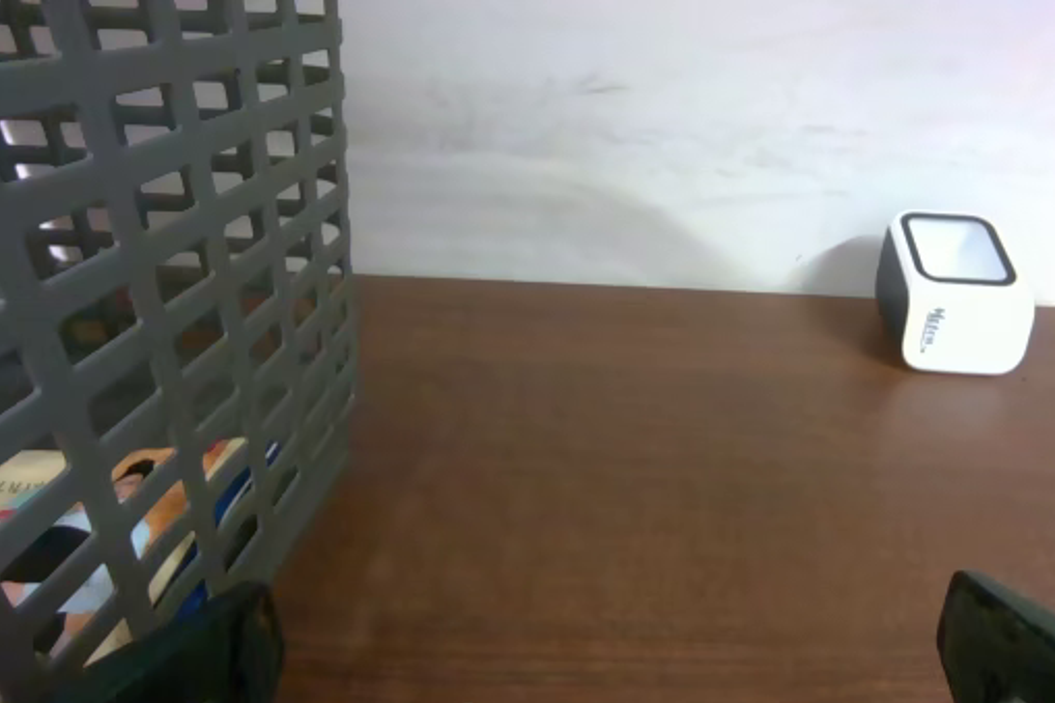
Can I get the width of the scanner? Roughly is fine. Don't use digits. One hundred eighteen millimetres.
